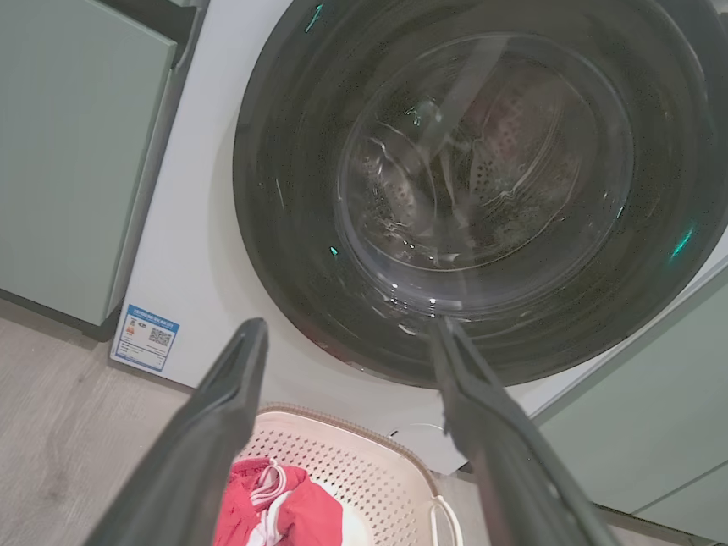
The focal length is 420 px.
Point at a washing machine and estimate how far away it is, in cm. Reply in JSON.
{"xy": [499, 157], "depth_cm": 44.1}
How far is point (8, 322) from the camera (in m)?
0.61
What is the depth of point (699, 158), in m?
0.38
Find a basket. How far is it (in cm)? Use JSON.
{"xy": [372, 474], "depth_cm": 61.3}
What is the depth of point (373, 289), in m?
0.50
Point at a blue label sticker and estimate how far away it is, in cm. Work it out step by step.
Position in the image: (146, 340)
Edges: (122, 329), (170, 348)
Size in pixels = sqrt((170 - 122)^2 + (348 - 329)^2) = 52 px
Physical size ≈ 6.9 cm
Depth = focal length * physical size / size in pixels = 420 * 6.9 / 52 = 55.7 cm
